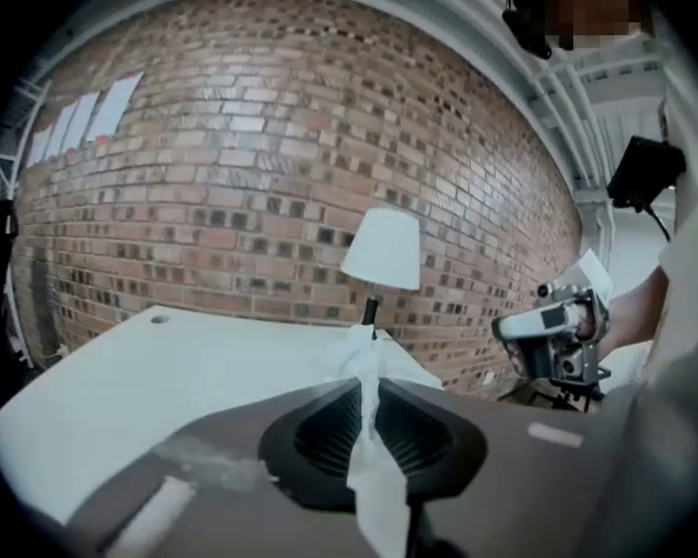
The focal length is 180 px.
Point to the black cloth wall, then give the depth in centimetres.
I don't see the black cloth wall anywhere in the frame.

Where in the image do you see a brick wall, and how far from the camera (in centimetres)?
(252, 160), 45.1 cm

